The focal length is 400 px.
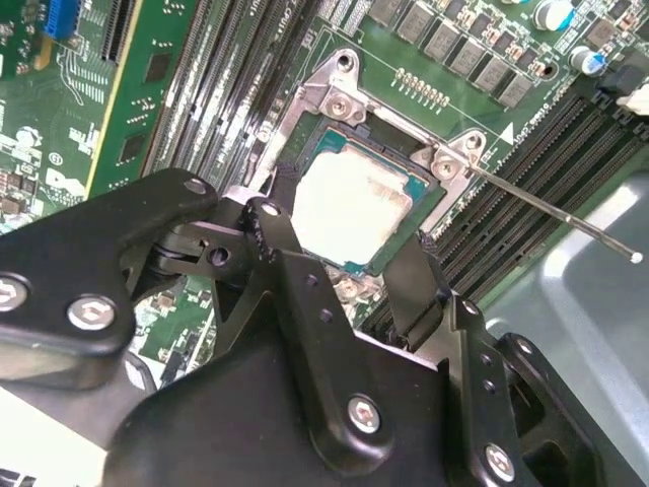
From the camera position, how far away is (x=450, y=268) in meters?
0.182

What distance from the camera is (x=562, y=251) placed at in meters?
0.175

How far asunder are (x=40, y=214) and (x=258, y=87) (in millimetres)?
115

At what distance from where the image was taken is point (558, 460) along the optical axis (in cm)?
8.7

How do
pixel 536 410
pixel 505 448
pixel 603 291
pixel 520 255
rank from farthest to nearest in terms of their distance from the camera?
pixel 520 255 → pixel 603 291 → pixel 536 410 → pixel 505 448

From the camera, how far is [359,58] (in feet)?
0.444

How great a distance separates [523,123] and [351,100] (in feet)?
0.212

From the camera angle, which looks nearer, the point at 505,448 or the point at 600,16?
the point at 505,448

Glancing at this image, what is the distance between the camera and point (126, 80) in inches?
4.40

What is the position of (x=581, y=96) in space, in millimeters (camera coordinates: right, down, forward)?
(88, -49, 135)

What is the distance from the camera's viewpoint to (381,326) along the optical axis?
0.664ft

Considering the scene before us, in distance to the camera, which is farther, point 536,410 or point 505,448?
point 536,410

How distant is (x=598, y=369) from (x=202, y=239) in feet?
0.460

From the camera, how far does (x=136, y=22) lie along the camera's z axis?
10.2cm

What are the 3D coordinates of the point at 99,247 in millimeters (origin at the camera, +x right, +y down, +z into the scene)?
(-39, 1, 71)

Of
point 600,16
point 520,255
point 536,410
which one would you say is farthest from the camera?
point 520,255

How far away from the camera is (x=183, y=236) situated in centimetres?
9.5

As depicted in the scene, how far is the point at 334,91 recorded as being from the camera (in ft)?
0.453

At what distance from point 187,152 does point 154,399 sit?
11.6 cm

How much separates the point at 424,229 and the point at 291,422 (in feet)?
0.407

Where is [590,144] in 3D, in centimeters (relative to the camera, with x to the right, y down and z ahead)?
(10.0, -3.6, 14.8)

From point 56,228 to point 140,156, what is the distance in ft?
0.279

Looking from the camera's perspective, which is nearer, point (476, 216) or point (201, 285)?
point (476, 216)
